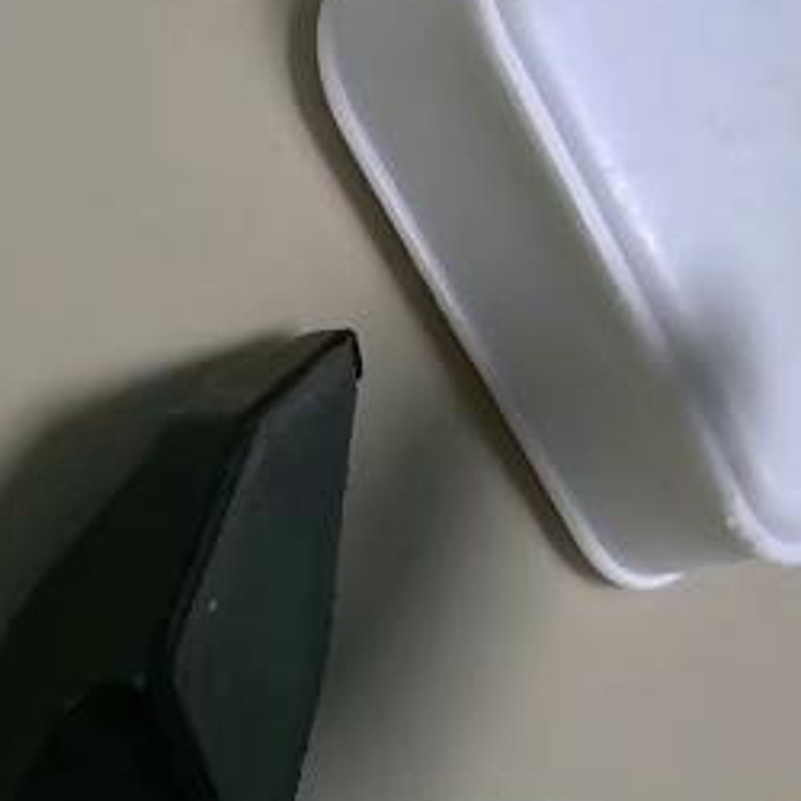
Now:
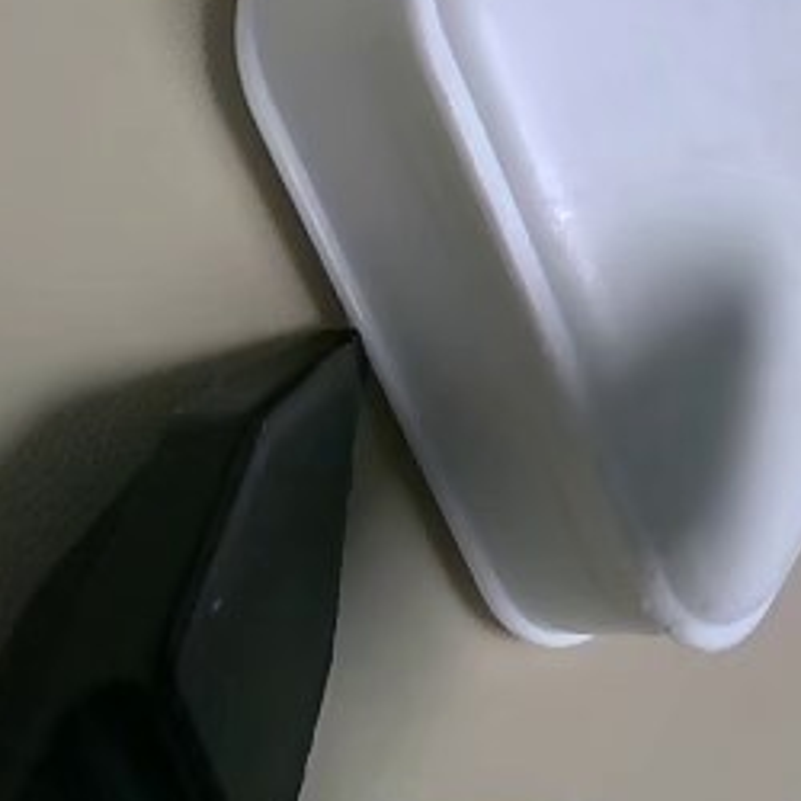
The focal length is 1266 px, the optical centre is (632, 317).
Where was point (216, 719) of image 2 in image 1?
on the gripper
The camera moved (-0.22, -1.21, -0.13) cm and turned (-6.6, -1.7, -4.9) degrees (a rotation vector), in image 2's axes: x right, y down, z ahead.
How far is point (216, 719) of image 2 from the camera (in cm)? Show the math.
Match in image 1: it moves with the camera, so can't triangulate
Estimated depth: about 8.3 cm
